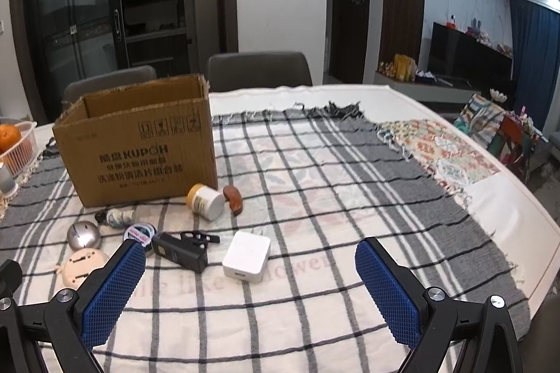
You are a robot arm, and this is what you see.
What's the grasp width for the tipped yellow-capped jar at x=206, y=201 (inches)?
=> 2 in.
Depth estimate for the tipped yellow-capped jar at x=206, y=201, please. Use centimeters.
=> 33 cm.
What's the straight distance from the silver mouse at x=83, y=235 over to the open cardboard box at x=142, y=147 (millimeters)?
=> 147 mm.
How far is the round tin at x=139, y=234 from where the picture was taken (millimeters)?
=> 301 mm.
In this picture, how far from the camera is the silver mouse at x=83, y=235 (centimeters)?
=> 28 cm.
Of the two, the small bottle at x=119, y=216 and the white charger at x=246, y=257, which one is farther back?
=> The small bottle.
